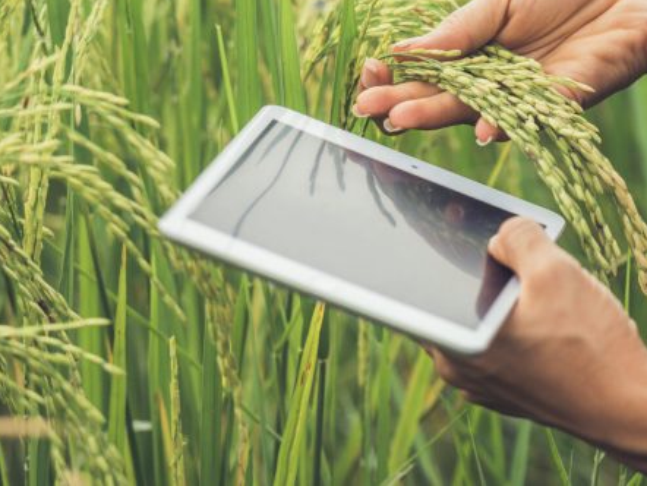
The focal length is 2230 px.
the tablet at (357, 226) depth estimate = 1.4m
